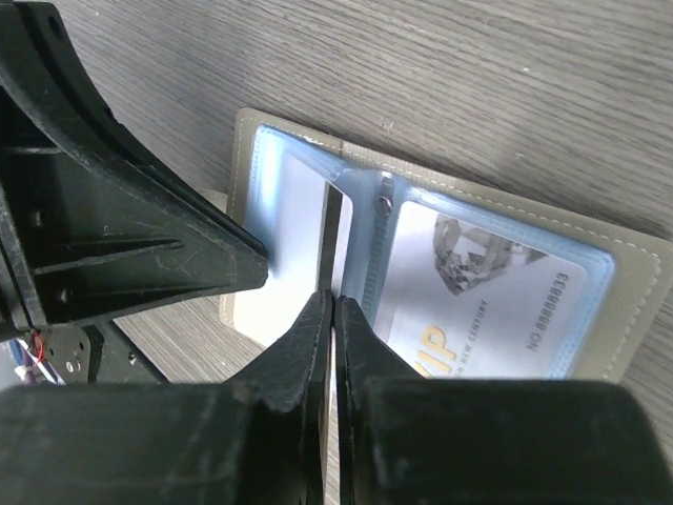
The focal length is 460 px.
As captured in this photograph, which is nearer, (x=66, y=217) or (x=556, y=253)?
(x=556, y=253)

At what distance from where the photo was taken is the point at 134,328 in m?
0.29

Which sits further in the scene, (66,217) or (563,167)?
(66,217)

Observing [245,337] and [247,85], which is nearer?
[247,85]

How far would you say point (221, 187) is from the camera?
0.687 feet

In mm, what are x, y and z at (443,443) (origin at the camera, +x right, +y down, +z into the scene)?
(7, 13, 31)

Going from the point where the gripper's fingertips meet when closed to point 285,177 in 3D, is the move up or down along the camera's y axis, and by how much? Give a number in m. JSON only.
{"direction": "up", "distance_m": 0.046}

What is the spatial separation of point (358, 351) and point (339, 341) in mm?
12

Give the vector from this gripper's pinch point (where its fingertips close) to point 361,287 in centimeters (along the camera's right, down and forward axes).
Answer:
(1.0, -0.5, 1.2)

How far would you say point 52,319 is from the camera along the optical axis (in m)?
0.16

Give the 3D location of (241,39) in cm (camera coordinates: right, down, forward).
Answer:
(-3.8, -8.6, 18.4)

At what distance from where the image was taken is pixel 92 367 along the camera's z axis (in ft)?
1.05

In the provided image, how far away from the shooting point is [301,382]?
78mm

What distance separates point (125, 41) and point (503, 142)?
0.20 meters

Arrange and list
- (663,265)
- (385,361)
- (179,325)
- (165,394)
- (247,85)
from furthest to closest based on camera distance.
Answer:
(179,325)
(247,85)
(663,265)
(385,361)
(165,394)

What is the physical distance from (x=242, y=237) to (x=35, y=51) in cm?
8.6

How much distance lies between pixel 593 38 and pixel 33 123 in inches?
6.23

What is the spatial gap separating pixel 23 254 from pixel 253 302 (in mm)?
88

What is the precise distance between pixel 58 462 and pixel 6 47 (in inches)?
5.16

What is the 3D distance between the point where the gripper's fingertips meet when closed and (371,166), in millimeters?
49

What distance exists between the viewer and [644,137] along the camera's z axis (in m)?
0.11

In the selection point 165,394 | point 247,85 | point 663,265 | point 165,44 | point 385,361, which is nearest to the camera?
point 165,394

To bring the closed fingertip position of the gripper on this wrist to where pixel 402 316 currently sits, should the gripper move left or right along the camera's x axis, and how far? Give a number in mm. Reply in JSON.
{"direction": "right", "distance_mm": 24}

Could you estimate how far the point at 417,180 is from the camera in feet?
0.48

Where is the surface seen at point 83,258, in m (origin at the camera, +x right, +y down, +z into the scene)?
(-0.086, 0.002, 0.154)

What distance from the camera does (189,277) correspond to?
0.17 metres

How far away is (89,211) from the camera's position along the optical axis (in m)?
0.15
